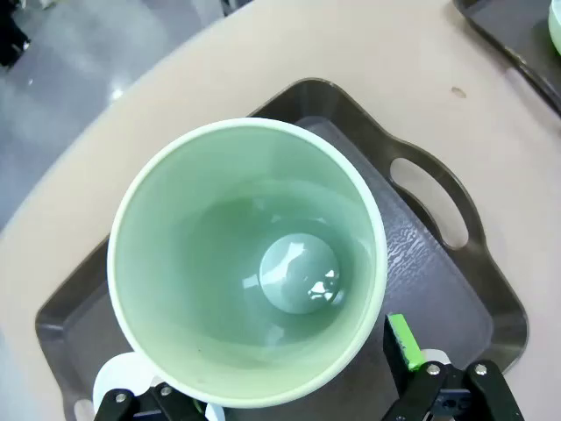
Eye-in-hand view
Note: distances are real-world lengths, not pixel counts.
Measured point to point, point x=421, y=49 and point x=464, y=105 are 7 cm apart.
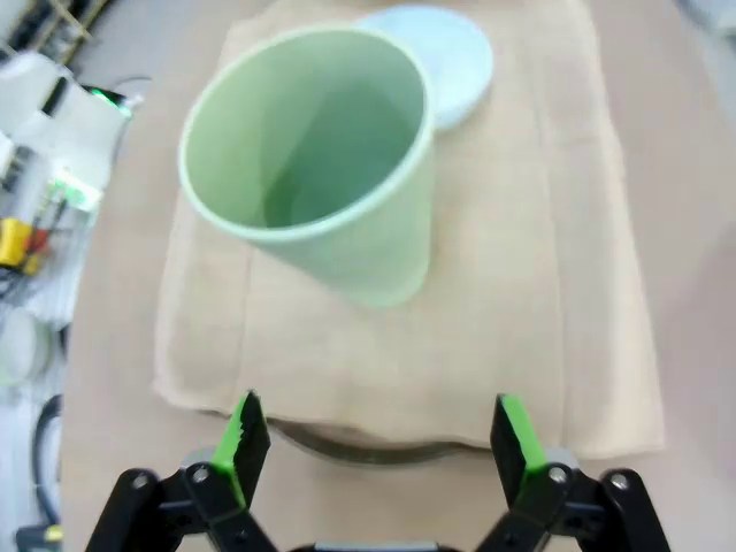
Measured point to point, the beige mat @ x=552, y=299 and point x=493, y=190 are 8 cm apart.
